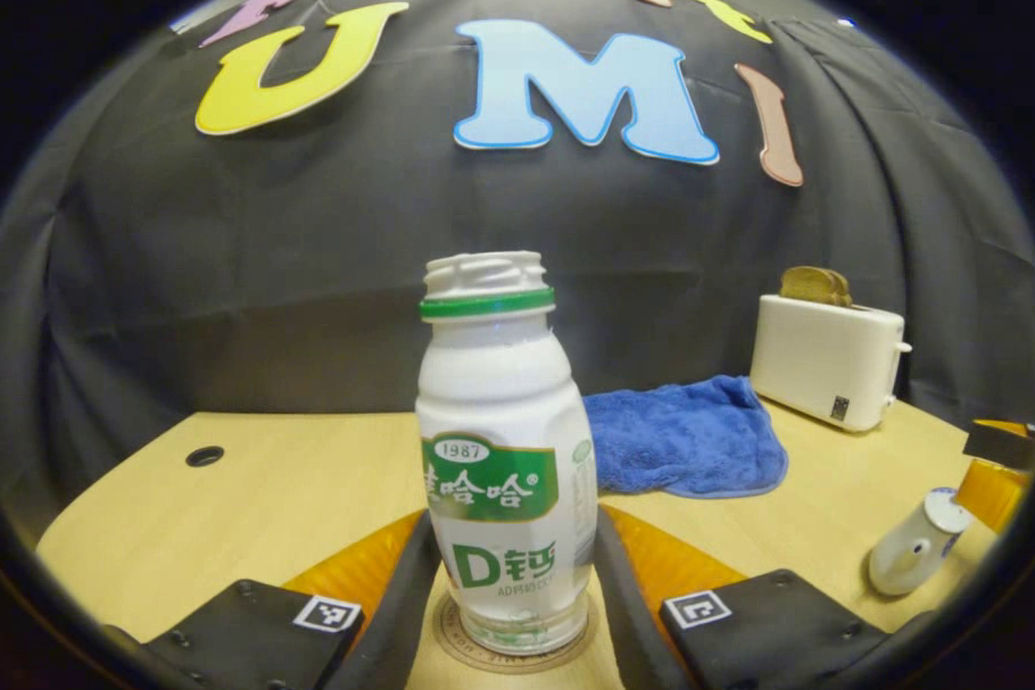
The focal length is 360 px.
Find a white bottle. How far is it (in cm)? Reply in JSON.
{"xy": [504, 442], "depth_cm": 9.1}
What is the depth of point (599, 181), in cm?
40.6
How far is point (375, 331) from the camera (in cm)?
42.6
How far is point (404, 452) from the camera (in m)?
0.370
